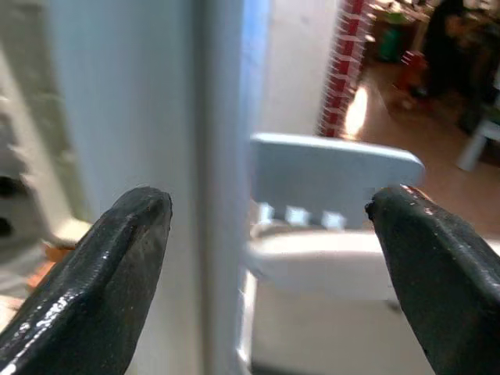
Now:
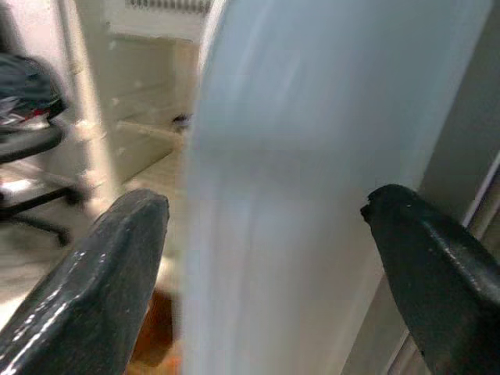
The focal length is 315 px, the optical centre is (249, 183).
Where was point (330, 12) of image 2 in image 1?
out of view
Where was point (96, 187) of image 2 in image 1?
[29, 161]
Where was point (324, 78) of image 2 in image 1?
out of view
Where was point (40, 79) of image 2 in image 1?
out of view
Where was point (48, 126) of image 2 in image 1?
out of view
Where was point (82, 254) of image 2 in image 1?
on the gripper
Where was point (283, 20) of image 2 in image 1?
out of view
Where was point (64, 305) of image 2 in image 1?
on the gripper
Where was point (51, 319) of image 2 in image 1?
on the gripper
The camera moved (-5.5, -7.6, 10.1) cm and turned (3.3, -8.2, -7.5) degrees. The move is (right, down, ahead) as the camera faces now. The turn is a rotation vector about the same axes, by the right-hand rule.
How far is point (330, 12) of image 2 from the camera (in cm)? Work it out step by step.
Same point in image 1: out of view, so can't triangulate
Depth ≈ 9.0 cm
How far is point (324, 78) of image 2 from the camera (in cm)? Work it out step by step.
Same point in image 1: out of view, so can't triangulate
Depth ≈ 9.4 cm
